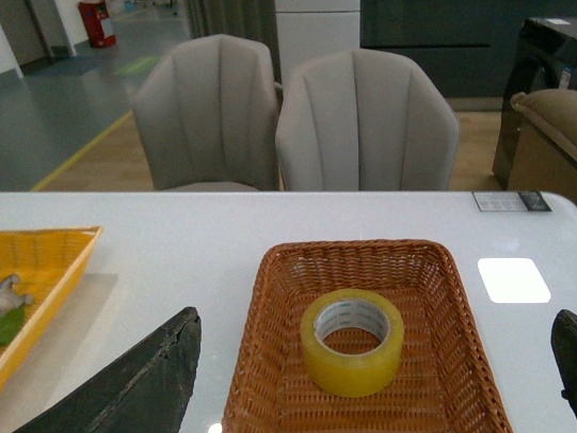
Operator: Depth reading at the tape (cm)?
Robot: About 42.0 centimetres.
Operator: Looking at the tape, how wide is it (cm)?
Robot: 10.4 centimetres wide.
Operator: How much distance separates the camera from the brown basket @ (437, 422) (cm)?
Robot: Somewhere near 42.1 centimetres.
